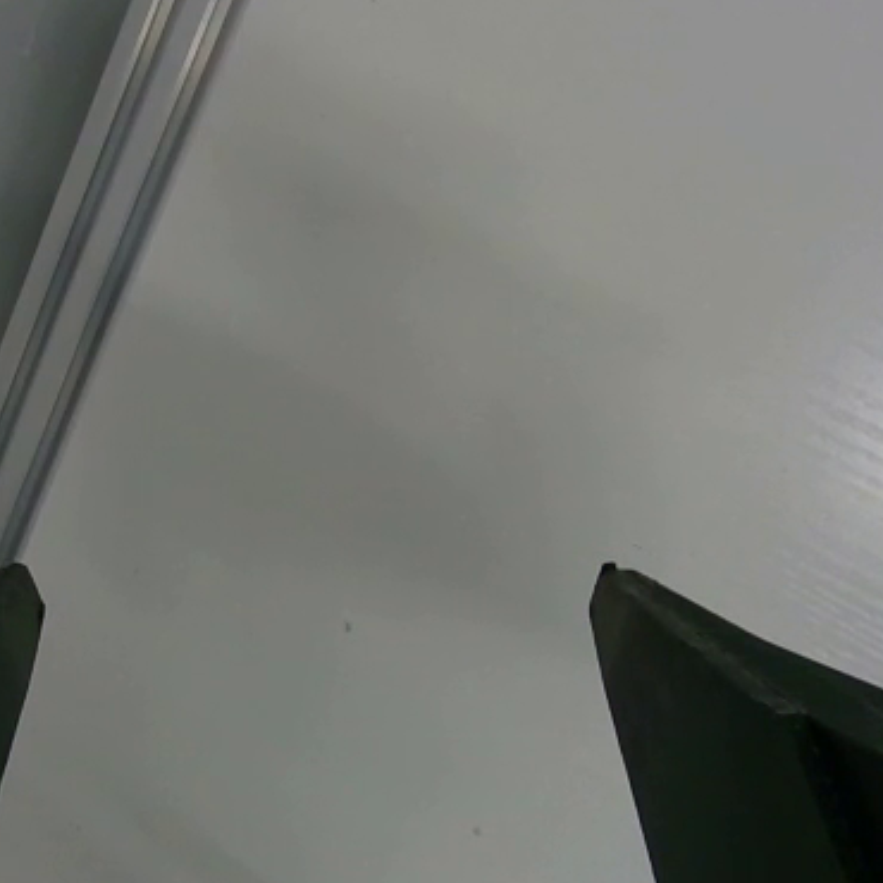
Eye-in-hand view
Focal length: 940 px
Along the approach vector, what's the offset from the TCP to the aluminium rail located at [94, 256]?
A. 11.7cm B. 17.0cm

B. 17.0cm

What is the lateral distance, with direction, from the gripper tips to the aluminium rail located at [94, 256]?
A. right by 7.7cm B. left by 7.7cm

B. left by 7.7cm

